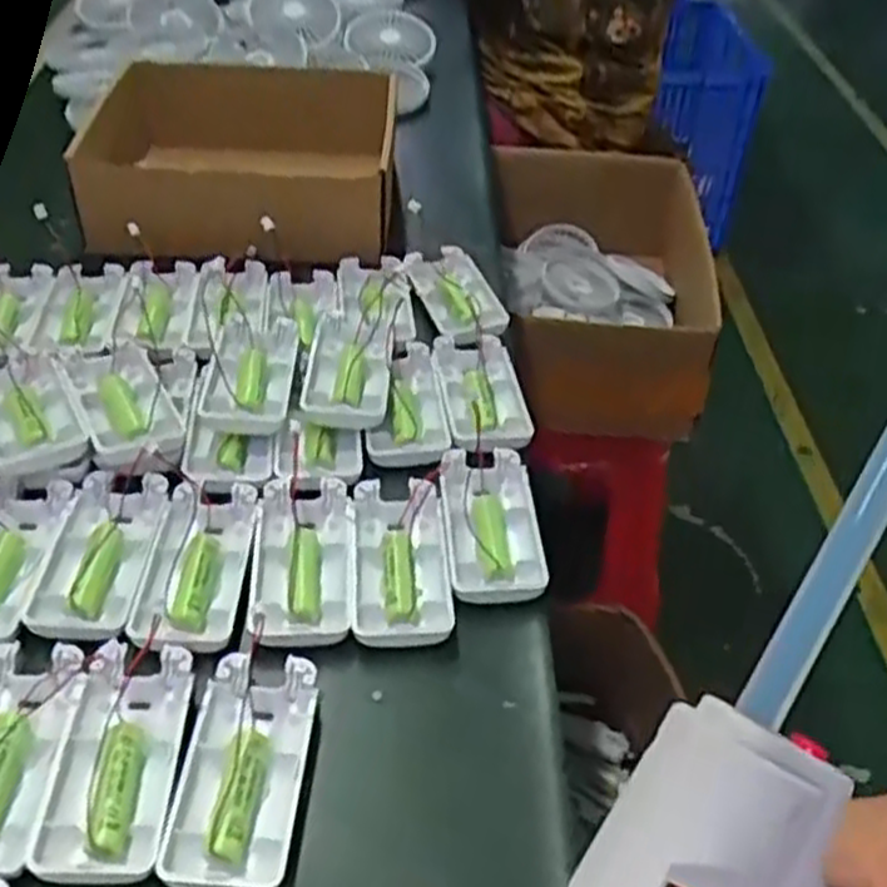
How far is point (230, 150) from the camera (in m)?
0.63
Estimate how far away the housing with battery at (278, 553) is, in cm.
44.5
